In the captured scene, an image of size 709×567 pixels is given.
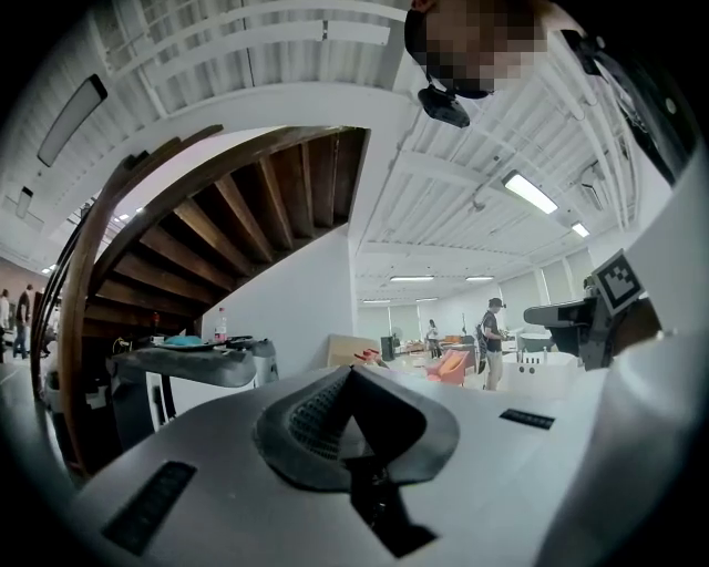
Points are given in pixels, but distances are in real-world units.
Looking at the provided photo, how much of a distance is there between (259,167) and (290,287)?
4.055 ft

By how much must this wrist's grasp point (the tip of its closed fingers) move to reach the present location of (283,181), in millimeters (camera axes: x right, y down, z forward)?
(-495, -801, 953)

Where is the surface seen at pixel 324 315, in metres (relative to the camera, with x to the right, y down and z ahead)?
(-0.284, 0.350, 1.802)

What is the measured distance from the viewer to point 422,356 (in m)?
5.40

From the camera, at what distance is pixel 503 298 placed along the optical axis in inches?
177.63

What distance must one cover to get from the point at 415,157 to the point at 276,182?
3.798 feet

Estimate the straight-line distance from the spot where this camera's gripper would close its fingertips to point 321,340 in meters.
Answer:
1.75

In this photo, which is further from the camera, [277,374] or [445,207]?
[445,207]

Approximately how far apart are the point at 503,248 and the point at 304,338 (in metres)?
4.52

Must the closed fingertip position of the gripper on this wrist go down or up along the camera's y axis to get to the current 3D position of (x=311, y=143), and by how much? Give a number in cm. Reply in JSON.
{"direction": "up", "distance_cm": 101.9}

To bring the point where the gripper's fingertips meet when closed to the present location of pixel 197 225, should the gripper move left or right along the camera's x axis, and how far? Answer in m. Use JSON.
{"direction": "left", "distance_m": 0.948}

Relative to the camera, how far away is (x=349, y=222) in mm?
1914

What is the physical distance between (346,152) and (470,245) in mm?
3099

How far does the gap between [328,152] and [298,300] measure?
1.42 meters

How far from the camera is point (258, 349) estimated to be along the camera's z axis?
114.2 centimetres

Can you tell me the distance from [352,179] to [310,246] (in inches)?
34.86

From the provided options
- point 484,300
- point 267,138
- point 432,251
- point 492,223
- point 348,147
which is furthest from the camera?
point 484,300

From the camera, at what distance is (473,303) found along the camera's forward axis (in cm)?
500.4

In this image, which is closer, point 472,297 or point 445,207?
point 445,207

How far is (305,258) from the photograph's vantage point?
188.6cm

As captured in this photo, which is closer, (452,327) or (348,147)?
(348,147)

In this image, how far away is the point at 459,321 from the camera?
5.13 meters

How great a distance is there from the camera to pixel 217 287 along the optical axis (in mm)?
1465

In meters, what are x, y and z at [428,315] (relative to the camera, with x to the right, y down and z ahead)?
(2.899, 1.183, 5.806)

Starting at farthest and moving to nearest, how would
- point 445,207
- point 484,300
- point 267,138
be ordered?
point 484,300
point 445,207
point 267,138

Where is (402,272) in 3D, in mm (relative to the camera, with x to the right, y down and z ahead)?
(1344, -262, 4143)

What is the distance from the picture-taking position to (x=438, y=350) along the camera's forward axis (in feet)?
16.88
